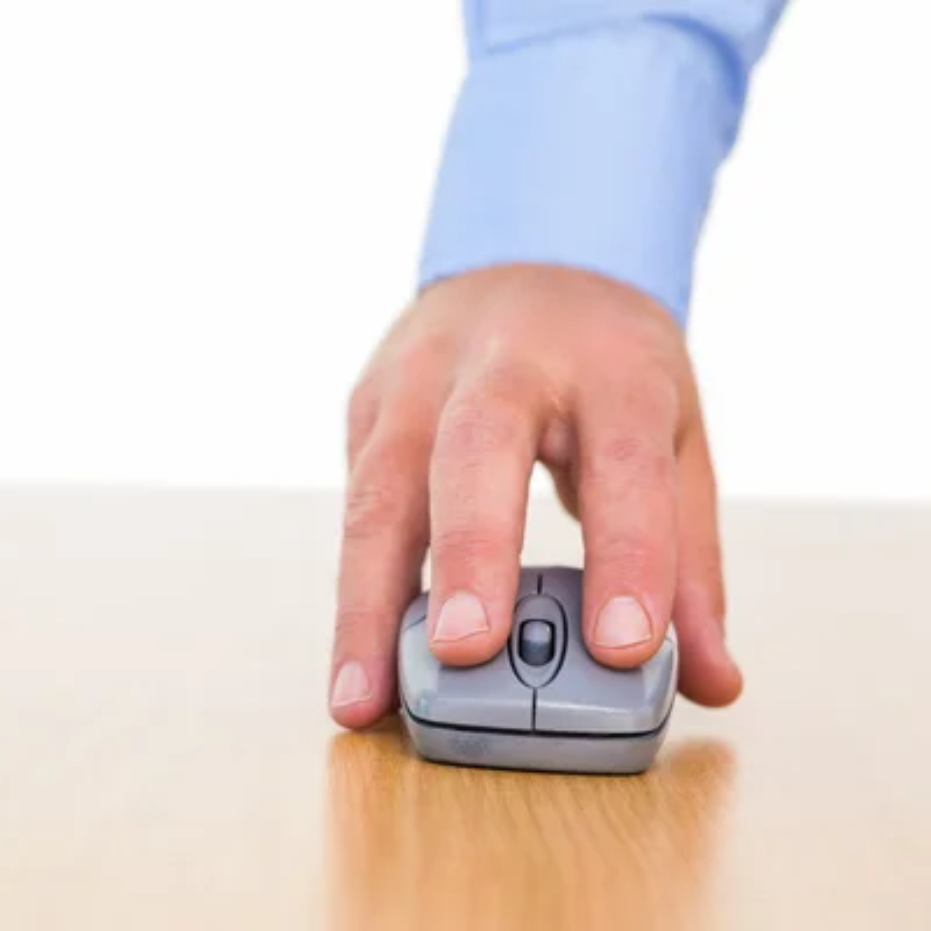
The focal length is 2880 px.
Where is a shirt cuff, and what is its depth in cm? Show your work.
Pixel: (587, 157)
Opposite edges: (427, 231), (743, 87)
Apparent span = √((743 - 427)² + (231 - 87)²) = 347 px
Actual span ≈ 9.9 cm
Depth = focal length × actual span / apparent span = 2880 × 9.9 / 347 = 82.2 cm
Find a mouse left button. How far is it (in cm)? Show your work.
Pixel: (462, 690)
Opposite edges: (399, 664), (531, 715)
Apparent span = √((531 - 399)² + (715 - 664)²) = 142 px
Actual span ≈ 3.1 cm
Depth = focal length × actual span / apparent span = 2880 × 3.1 / 142 = 62.9 cm
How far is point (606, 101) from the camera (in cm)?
82.2
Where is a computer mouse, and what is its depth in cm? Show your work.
Pixel: (536, 692)
Opposite edges: (399, 683), (673, 701)
Apparent span = √((673 - 399)² + (701 - 683)²) = 275 px
Actual span ≈ 6.0 cm
Depth = focal length × actual span / apparent span = 2880 × 6.0 / 275 = 62.8 cm
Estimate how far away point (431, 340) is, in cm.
73.2
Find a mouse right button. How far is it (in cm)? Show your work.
Pixel: (608, 694)
Opposite edges: (536, 708), (673, 683)
Apparent span = √((673 - 536)² + (708 - 683)²) = 139 px
Actual span ≈ 3.0 cm
Depth = focal length × actual span / apparent span = 2880 × 3.0 / 139 = 62.2 cm
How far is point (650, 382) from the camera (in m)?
0.699
